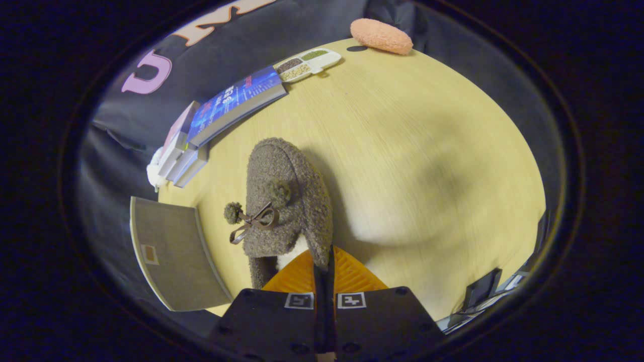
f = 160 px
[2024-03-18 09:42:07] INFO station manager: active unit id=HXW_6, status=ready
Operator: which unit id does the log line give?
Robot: the unit id is HXW_6.
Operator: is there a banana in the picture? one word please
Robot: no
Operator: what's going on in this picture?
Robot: a gripper with orange fingers is at a fuzzy grey-brown slipper on a light wood table, with some books, a grey box-like item and a pinkish-orange oval thing around the edges.
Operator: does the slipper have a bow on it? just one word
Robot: yes
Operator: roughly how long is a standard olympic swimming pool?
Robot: 50 metres
Operator: Find the distance between the point at [413, 139] and the camera. In centimetres, please. Answer in a sentence.
Robot: In camera coordinates, the point at [413, 139] has a depth of 17.8 cm.
